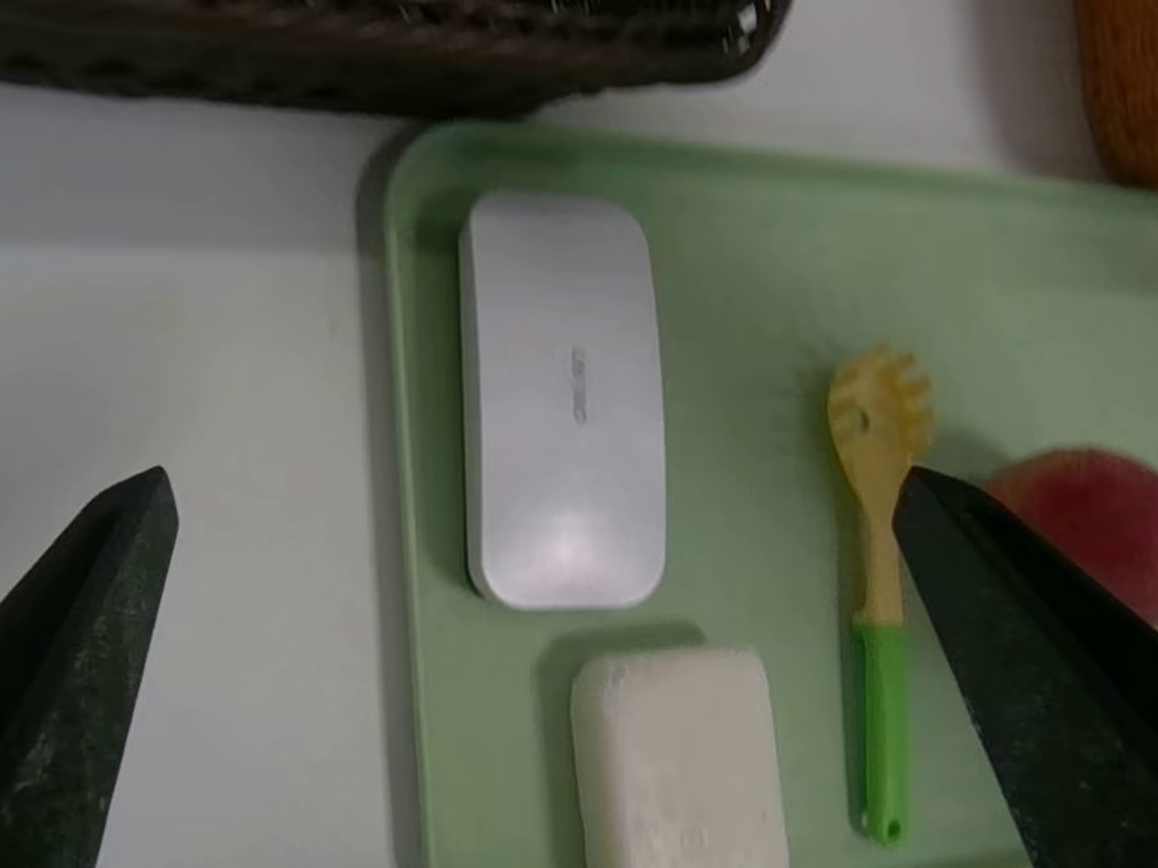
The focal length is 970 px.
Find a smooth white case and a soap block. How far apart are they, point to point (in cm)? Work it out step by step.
Smooth white case: at (554, 255), depth ≈ 29.5 cm
Soap block: at (674, 734), depth ≈ 29.0 cm
Offset across the image ≈ 15.0 cm
Depth offset = 29.5 - 29.0 = 0.5 cm
Straight-line distance = sqrt(offset across the image^2 + depth offset^2) = sqrt(15.0^2 + 0.5^2) = 15.0 cm
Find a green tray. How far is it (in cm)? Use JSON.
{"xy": [1052, 288], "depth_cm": 39.8}
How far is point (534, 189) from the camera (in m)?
0.304
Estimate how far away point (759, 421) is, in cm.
34.7
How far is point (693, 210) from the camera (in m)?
0.352
